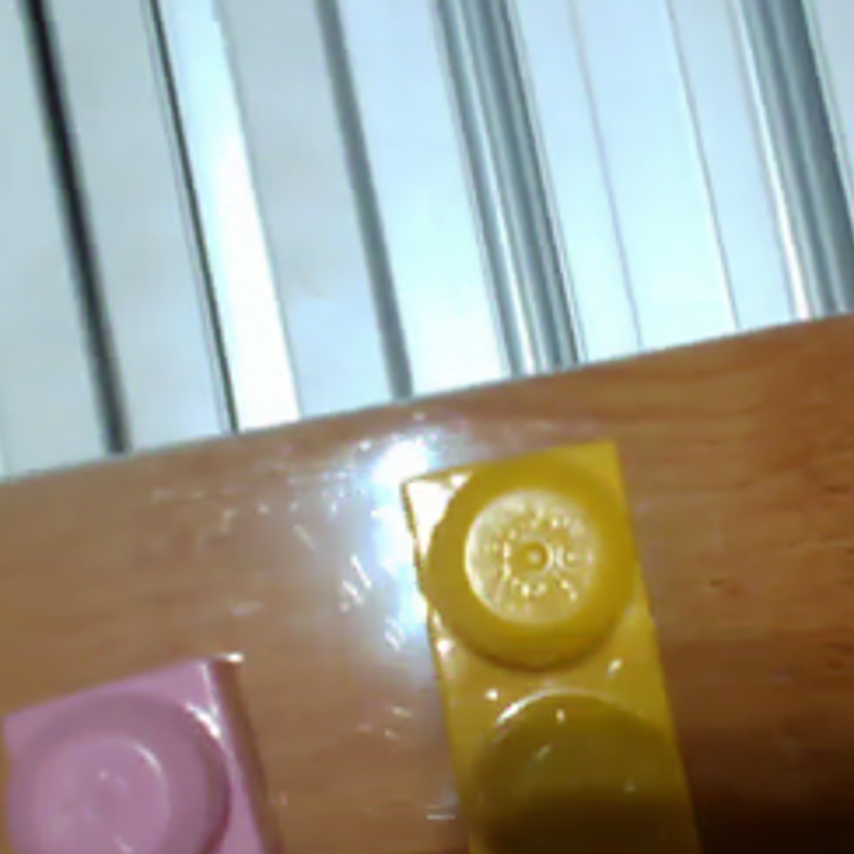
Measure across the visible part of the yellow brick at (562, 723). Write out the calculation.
Actual size ~ 3.0 cm
Edge pixels: (452, 746), (665, 703)
Size in the image = sqrt((665 - 452)**2 + (746 - 703)**2) = 217 px
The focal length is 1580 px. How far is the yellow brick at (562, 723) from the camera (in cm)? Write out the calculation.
Depth = focal length * actual size / size in the image = 1580 * 3.0 / 217 = 21.8 cm
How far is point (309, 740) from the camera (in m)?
0.238
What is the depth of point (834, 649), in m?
0.235
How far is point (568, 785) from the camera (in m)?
0.203
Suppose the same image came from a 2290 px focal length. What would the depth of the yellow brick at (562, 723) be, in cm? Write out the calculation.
Depth = focal length * actual size / size in the image = 2290 * 3.0 / 217 = 31.7 cm
